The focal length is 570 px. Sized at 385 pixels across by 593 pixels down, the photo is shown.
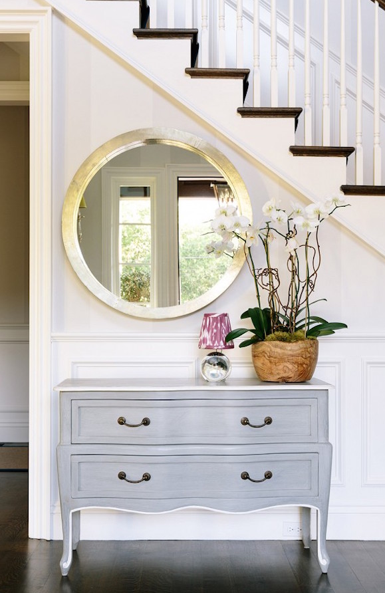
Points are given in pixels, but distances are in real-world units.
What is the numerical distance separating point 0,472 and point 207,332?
7.23ft

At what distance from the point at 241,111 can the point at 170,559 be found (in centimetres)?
208

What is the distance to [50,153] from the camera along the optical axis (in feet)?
9.17

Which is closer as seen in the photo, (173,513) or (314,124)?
(173,513)

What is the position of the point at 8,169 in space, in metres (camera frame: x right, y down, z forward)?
(-1.58, -1.08, 4.93)

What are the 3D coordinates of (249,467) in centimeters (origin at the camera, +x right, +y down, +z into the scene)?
(24, 72, 241)

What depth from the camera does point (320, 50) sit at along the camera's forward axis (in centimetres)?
344

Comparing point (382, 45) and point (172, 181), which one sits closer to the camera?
point (172, 181)

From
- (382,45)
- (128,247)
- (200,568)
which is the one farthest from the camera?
(382,45)

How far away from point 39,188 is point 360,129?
1.58 m

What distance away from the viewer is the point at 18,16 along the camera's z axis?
2803 mm

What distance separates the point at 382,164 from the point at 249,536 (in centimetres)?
214

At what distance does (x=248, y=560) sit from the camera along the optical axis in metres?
2.48

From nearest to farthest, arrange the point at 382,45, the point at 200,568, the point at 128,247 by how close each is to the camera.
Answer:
the point at 200,568 < the point at 128,247 < the point at 382,45

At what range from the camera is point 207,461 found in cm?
241

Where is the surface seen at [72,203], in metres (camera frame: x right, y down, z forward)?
(-0.58, -0.46, 2.80)

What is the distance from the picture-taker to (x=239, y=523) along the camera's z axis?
2727 mm

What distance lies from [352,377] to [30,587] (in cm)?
171

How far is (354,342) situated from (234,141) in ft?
3.73

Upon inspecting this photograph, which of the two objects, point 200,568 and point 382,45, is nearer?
point 200,568

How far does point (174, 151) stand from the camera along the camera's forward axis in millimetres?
2846

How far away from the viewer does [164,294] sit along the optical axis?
2.82m

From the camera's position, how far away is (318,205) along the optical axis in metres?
2.48
